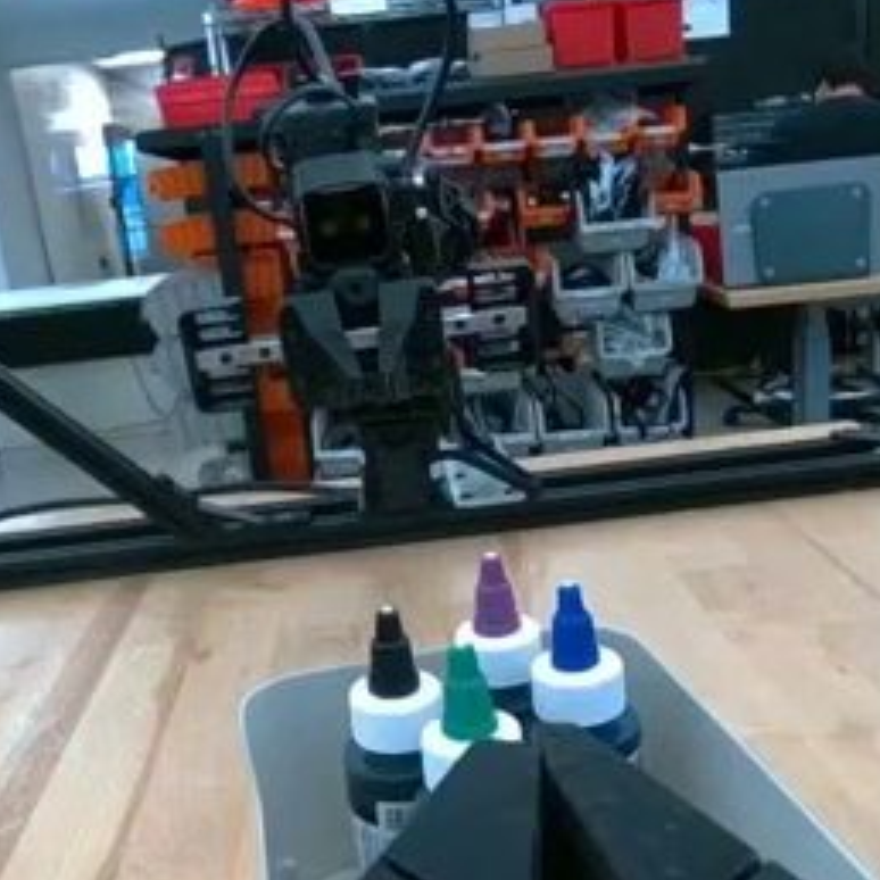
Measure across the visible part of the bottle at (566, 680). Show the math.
True size ≈ 2.8 cm
Opposite edges: (532, 691), (624, 664)
Apparent size = √((624 − 532)² + (691 − 664)²) = 96 px
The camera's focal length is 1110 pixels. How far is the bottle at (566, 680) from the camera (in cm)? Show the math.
Depth = focal length × true size / apparent size = 1110 × 2.8 / 96 = 32.4 cm
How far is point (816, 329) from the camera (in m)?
2.413
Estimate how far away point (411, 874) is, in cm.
7.2
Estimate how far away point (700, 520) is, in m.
0.734
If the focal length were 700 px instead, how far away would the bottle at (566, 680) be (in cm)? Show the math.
Depth = focal length × true size / apparent size = 700 × 2.8 / 96 = 20.4 cm
